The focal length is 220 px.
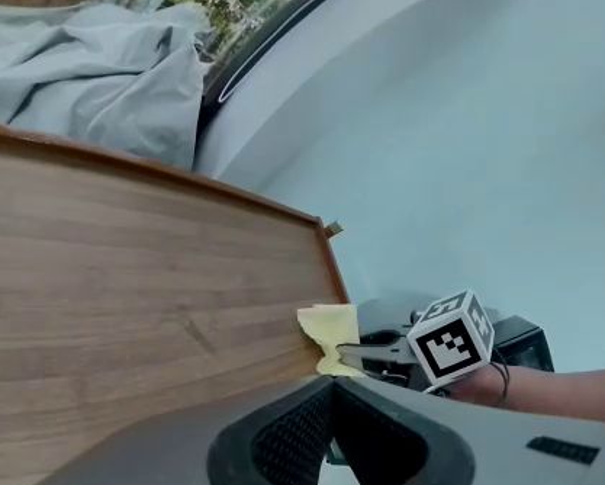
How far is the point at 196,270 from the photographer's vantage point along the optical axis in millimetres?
214

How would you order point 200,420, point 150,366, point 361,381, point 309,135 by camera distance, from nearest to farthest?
point 200,420 → point 361,381 → point 150,366 → point 309,135

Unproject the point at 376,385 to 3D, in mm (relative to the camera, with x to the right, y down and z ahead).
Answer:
(33, 66, 85)

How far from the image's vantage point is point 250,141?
1.350ft

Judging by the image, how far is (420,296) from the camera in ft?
3.460

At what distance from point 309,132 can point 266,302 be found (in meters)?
0.355

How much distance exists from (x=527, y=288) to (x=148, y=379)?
4.351 ft

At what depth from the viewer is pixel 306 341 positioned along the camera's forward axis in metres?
0.271

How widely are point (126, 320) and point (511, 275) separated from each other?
1.303m

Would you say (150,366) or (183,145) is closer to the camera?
(150,366)

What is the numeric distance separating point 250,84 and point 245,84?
0.084ft

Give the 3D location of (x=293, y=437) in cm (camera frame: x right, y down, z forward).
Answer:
(-0.5, 7.3, 6.4)

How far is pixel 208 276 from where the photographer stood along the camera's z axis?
0.220 m

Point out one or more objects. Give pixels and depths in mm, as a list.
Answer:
- cloth (328, 336): 281 mm

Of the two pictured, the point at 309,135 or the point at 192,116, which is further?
the point at 309,135

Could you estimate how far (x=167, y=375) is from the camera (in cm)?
14.6

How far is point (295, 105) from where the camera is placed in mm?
372

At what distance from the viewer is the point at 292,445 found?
0.204ft
